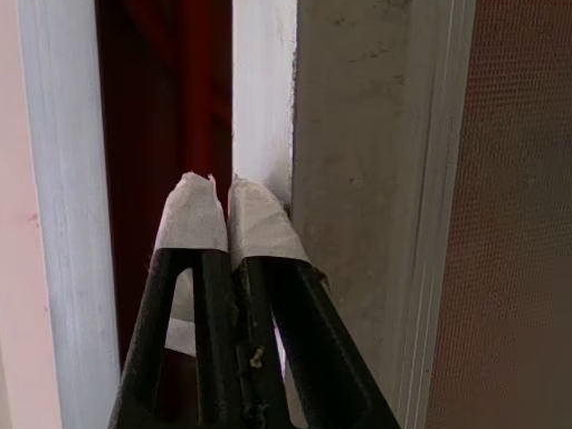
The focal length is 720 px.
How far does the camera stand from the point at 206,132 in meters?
0.467

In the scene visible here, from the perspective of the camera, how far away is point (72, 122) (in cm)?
35.5

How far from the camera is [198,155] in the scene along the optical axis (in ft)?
1.542

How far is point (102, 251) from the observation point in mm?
381

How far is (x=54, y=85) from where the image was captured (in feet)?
1.138

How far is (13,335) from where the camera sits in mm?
607

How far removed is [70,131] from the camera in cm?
35.6
